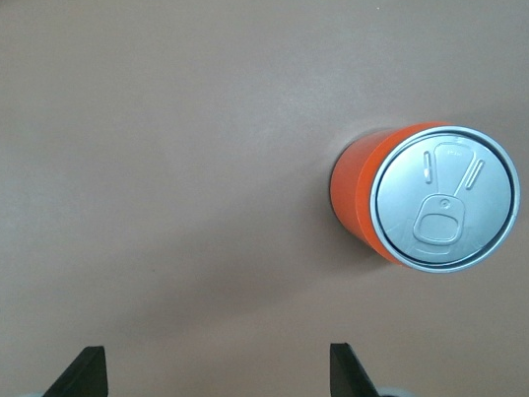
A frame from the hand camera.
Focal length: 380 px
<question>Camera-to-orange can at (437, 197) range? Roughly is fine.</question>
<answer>42 cm</answer>
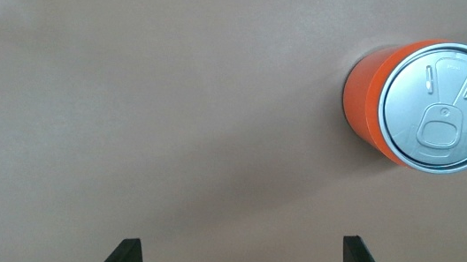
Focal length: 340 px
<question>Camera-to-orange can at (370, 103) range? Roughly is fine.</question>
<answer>46 cm</answer>
